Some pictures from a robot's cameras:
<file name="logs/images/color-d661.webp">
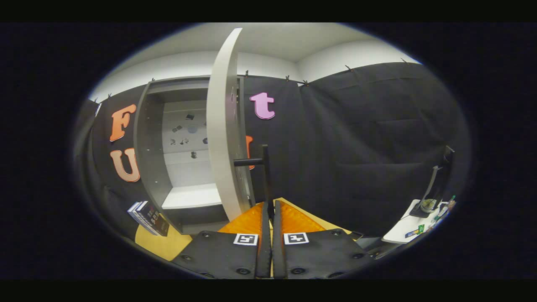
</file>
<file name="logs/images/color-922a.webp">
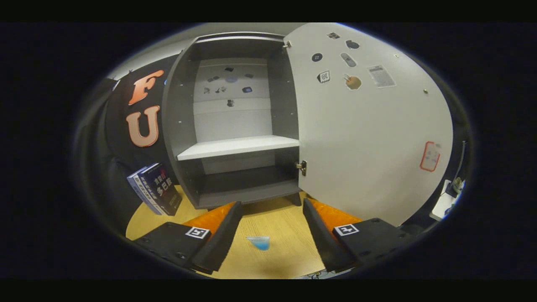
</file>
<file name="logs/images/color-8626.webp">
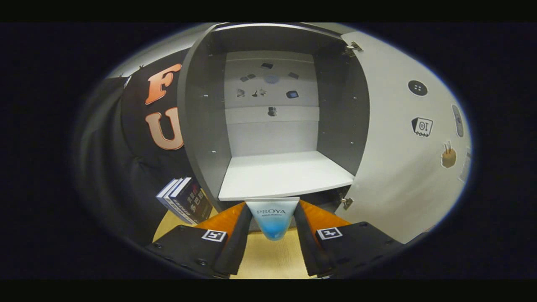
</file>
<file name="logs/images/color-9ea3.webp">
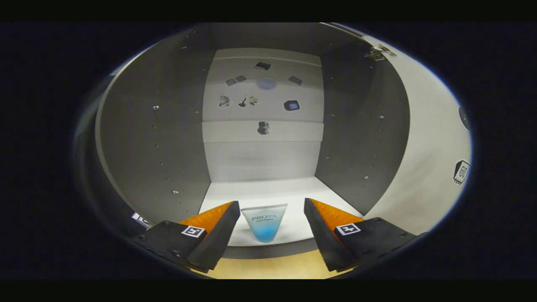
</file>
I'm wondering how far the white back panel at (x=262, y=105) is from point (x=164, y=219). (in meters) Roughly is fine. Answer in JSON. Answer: {"answer_m": 0.38}
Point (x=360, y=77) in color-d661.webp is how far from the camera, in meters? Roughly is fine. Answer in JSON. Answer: {"answer_m": 0.81}
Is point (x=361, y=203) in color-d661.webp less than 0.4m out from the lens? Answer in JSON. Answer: {"answer": false}
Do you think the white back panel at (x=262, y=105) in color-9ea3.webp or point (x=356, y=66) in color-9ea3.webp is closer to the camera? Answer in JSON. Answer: {"answer": "point (x=356, y=66) in color-9ea3.webp"}
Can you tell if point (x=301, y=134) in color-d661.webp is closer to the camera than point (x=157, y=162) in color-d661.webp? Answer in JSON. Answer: {"answer": false}
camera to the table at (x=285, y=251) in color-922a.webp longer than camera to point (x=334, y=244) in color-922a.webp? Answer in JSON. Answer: {"answer": true}
